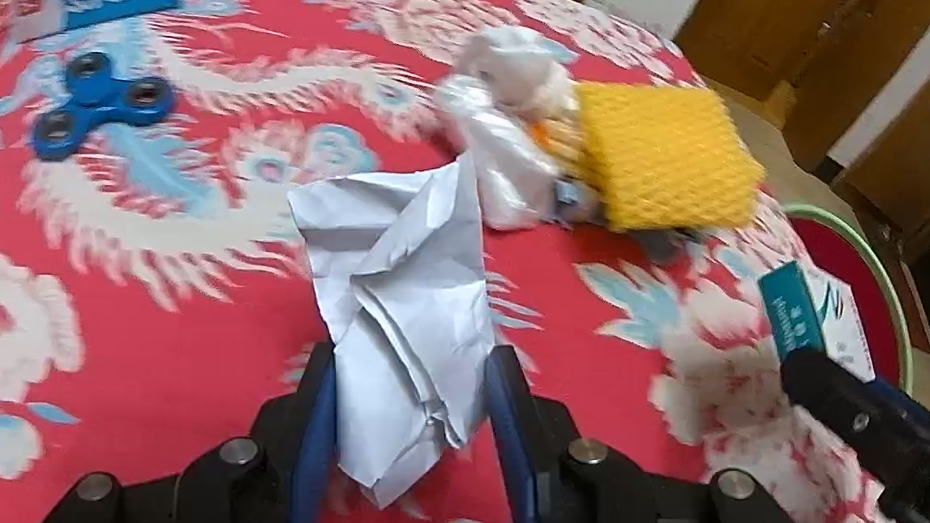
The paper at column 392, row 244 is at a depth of 11.1 cm.
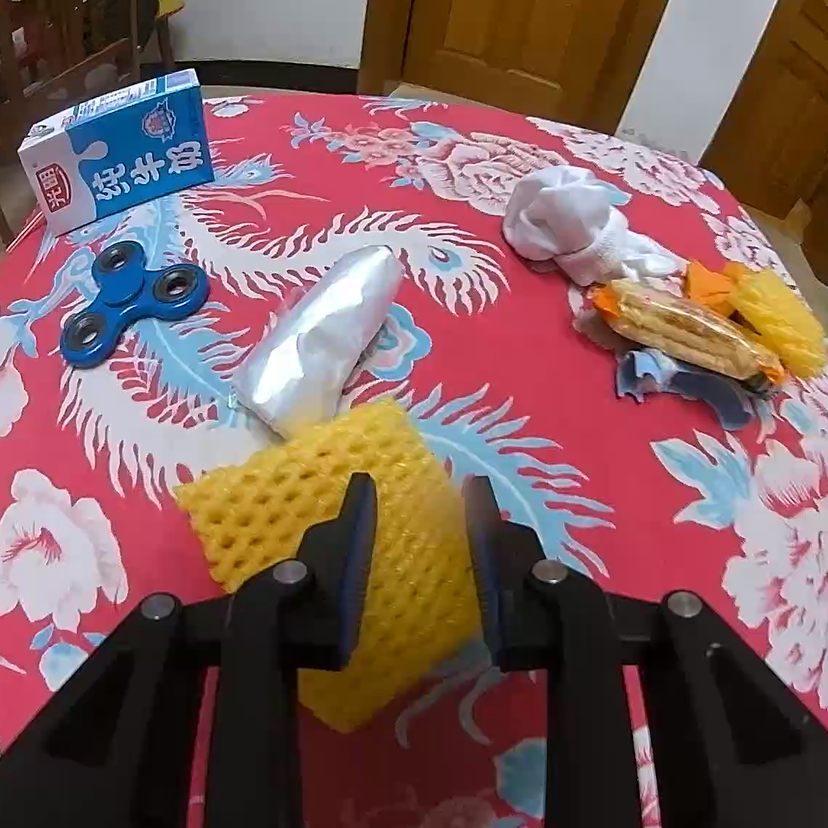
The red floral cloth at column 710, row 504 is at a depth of 15.3 cm.
